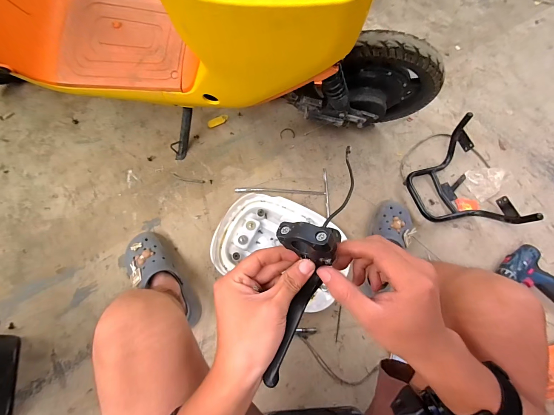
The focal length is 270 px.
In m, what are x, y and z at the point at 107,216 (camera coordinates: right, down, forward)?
(-0.479, 0.025, 0.769)

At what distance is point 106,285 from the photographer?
2.271ft

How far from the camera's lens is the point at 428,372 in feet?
0.783

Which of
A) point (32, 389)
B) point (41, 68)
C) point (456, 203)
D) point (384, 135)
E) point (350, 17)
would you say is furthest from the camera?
point (384, 135)

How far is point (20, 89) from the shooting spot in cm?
90.5

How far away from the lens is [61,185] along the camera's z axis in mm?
792

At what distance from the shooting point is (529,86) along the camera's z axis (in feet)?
3.433

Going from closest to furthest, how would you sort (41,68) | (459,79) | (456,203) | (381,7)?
(41,68)
(456,203)
(459,79)
(381,7)

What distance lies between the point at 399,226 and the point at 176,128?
0.752 meters

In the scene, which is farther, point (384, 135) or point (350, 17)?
point (384, 135)

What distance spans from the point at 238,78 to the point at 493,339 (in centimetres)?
59.1

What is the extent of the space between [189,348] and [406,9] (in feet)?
4.979

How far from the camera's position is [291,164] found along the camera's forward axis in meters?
0.871

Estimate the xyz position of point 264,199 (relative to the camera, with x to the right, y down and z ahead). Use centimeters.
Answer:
(-3.7, -2.4, 79.0)

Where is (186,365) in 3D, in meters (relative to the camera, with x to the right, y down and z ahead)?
(-0.095, 0.166, 0.284)

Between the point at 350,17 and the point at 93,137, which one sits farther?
the point at 93,137

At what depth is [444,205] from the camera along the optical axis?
0.829m

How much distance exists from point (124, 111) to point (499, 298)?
3.483ft

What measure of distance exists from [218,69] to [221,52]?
5.0 cm

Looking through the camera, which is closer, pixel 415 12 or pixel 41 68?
pixel 41 68

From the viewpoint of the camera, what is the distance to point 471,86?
3.372 ft

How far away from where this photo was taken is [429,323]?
0.730 feet

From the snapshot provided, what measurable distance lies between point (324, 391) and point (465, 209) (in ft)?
2.138
